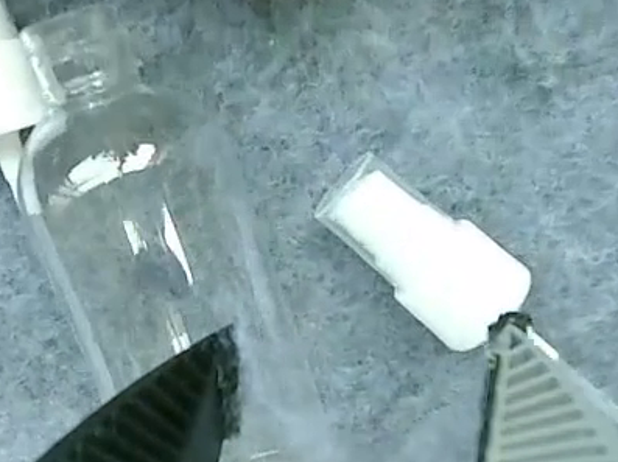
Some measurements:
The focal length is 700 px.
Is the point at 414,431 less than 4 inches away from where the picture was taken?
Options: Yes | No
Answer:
No
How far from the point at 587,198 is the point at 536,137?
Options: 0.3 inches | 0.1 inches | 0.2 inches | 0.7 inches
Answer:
0.7 inches
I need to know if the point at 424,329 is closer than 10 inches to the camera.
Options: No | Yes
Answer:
Yes
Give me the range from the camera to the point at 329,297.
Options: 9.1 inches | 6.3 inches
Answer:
6.3 inches
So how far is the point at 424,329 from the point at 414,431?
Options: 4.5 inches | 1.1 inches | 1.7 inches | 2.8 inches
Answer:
1.1 inches
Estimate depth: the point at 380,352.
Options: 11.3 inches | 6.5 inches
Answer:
6.5 inches
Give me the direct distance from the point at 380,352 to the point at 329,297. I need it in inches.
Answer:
0.7 inches
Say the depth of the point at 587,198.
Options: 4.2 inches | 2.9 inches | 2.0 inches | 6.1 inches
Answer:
6.1 inches
